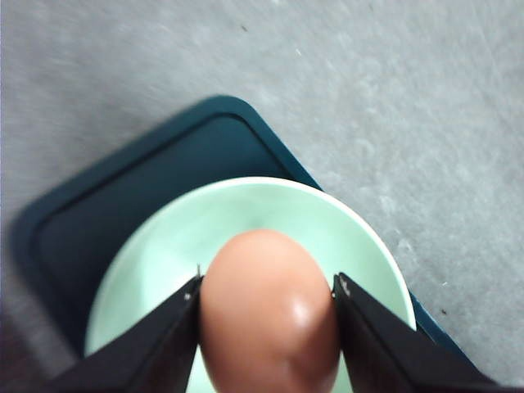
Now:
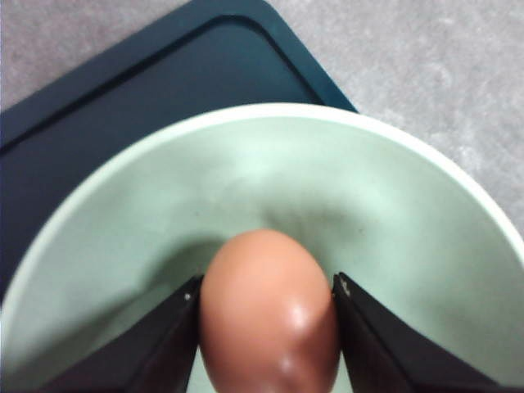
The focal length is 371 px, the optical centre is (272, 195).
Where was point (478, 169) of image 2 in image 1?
[393, 211]
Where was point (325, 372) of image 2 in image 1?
on the gripper
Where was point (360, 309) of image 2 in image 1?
on the gripper
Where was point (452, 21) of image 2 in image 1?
[374, 111]
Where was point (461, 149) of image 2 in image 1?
[381, 197]
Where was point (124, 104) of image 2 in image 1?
[152, 171]
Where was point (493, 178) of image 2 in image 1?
[404, 217]
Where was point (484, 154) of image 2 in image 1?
[397, 201]
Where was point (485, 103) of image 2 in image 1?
[397, 166]
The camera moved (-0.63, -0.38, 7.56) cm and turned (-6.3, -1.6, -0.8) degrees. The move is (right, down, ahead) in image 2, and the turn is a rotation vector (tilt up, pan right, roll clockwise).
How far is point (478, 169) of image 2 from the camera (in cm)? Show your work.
In image 1: (393, 211)
Lens distortion: small
Without the rotation = (393, 211) rotated by (6.3, 1.6, 0.8) degrees = (405, 172)
Parallax in x = 405 - 478 = -73 px
Pixels from centre = 405 - 272 = 133 px
Depth = (focal length × move right - pixels from centre × move ahead) / parallax = (371 × (-0.63) - 133 × 7.56) / (-73) = (-233.73 - 1005.48) / (-73) = -1239.21 / (-73) = 17.0 cm
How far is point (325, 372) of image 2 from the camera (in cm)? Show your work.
In image 1: it moves with the camera, so can't triangulate
Depth by eye ≈ 10.3 cm
